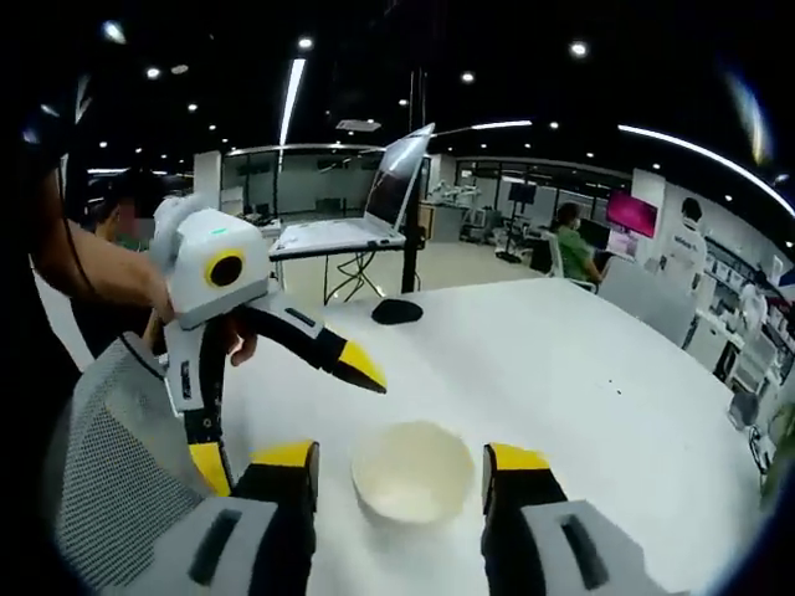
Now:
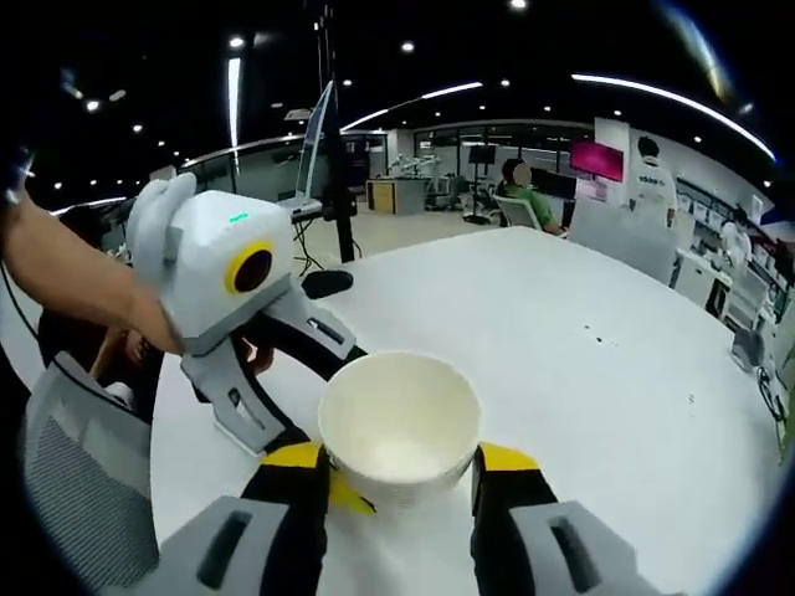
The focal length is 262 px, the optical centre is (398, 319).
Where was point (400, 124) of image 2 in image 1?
[445, 150]
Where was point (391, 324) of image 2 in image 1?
[461, 360]
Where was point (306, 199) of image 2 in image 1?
[392, 230]
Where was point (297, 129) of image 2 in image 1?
[345, 139]
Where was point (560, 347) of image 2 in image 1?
[589, 395]
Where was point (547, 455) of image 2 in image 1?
[577, 474]
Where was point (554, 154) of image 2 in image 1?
[591, 200]
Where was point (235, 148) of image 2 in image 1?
[282, 146]
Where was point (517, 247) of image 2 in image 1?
[556, 299]
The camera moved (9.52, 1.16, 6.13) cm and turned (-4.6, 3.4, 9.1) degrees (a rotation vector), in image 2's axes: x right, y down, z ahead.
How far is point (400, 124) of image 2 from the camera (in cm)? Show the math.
In image 1: (445, 150)
Lens distortion: too large to triangulate
Depth ~ 486.6 cm
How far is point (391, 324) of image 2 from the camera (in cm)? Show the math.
In image 1: (461, 360)
Lens distortion: small
With the camera's turn undone = (461, 360) rotated by (4.6, -3.4, -9.1) degrees = (448, 329)
Shift in x = 448 - 391 = 57 px
Pixels from centre = 448 - 398 = 50 px
Depth = (focal length * move right - pixels from centre * move ahead) / shift = (262 * 9.52 - 50 * 6.13) / 57 = (2494.24 - 306.5) / 57 = 2187.74 / 57 = 38.4 cm
